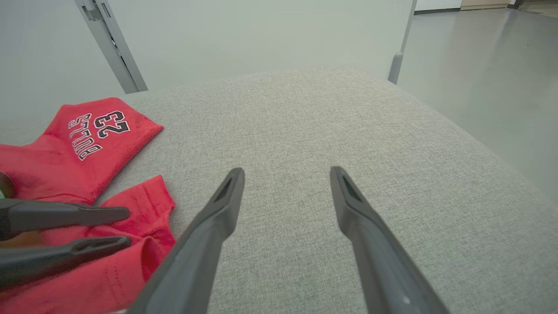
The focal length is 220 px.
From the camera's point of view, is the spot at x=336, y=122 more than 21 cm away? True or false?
true

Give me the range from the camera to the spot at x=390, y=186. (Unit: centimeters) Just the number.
19.8

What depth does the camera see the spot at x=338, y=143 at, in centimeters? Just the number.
24.2

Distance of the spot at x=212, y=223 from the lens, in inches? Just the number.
3.0

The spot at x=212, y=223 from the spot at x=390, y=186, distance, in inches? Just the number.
7.0

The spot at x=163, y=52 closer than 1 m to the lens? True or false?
true

